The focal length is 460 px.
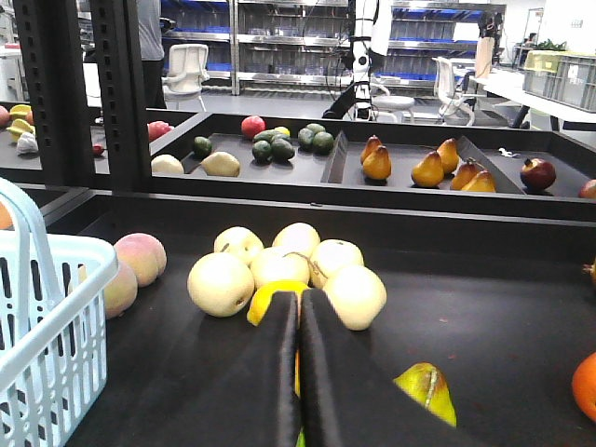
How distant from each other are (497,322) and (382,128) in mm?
1015

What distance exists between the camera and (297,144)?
4.889 ft

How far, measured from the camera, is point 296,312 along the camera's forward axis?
10.4cm

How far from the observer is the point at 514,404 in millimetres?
482

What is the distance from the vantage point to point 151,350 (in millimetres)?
539

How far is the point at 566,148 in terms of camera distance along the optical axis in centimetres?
140.9

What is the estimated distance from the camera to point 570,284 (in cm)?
72.4

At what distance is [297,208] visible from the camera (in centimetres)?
80.2

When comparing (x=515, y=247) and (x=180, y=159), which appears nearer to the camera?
(x=515, y=247)

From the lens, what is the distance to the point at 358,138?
1.555m

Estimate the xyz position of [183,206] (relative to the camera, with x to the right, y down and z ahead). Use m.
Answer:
(-0.195, -0.005, 0.818)

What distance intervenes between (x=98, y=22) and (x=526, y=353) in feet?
2.575

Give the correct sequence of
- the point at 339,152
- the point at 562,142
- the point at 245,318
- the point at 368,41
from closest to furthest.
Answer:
the point at 245,318
the point at 339,152
the point at 562,142
the point at 368,41

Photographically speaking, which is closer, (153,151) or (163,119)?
(153,151)

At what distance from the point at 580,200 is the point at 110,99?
87.4 cm

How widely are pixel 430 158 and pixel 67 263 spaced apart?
2.875 ft

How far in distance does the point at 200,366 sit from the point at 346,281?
0.198 meters

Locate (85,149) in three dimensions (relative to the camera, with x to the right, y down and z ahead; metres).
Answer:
(-0.401, -0.115, 0.893)

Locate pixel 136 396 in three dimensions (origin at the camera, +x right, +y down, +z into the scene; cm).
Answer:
(-16.0, 19.1, 47.4)

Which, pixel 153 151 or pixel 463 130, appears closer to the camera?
pixel 153 151

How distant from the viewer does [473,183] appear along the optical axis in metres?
0.976

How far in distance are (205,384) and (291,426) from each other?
0.467 m

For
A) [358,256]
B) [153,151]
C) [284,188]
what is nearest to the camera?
[358,256]
